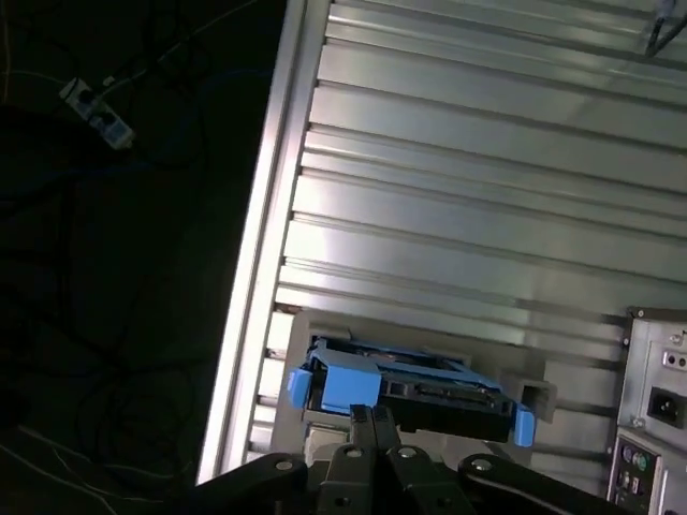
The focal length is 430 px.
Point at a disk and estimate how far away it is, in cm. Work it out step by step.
Location: (429, 400)
Opposite edges: (294, 369), (534, 415)
Span in pixels = √((534 - 294)² + (415 - 369)²) = 244 px
Physical span ≈ 11.5 cm
Distance from the camera = focal length · physical span / span in pixels = 430 · 11.5 / 244 = 20.3 cm
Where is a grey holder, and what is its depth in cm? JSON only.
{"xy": [537, 396], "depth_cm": 33.1}
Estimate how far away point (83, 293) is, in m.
1.168
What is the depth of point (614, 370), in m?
0.367
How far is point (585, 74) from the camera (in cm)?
38.0
